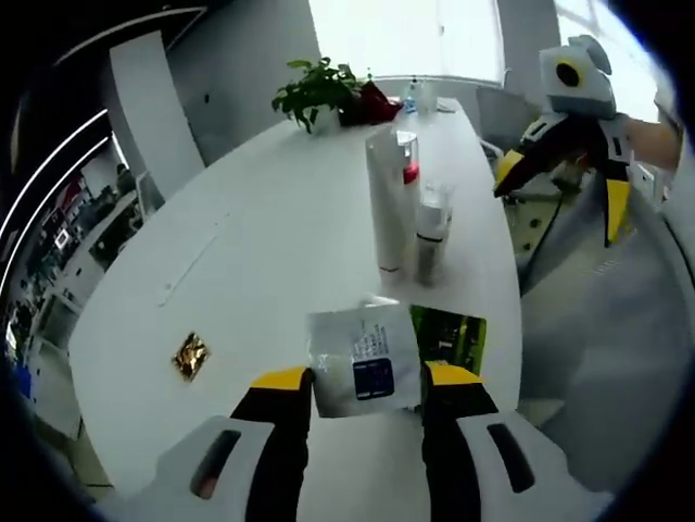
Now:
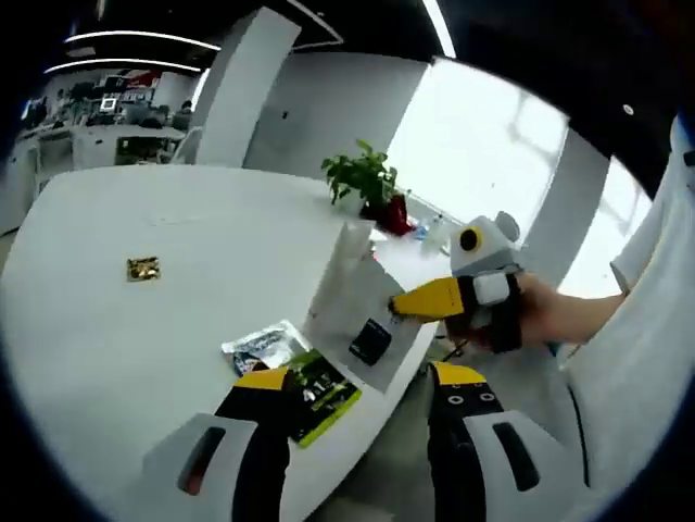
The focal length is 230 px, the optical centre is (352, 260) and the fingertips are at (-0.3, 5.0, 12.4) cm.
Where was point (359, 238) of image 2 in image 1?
[387, 150]
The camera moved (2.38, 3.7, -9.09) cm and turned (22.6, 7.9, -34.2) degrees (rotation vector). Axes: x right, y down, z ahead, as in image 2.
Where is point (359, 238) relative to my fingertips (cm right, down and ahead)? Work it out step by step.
In image 1: (387, 150)
Lens distortion: too large to triangulate
Depth by eye ≈ 30.0 cm
Right of the camera = (x − centre x) × depth / focal length = (359 − 352) × 30.0 / 230 = 0.9 cm
Down from the camera = (y − centre y) × depth / focal length = (238 − 260) × 30.0 / 230 = -2.9 cm
Offset = (right, down, depth) − fingertips = (0.9, -2.9, 30.0) − (-0.3, 5.0, 12.4) = (1.2, -7.9, 17.6) cm
If I closed now, would that point be between the fingertips? no
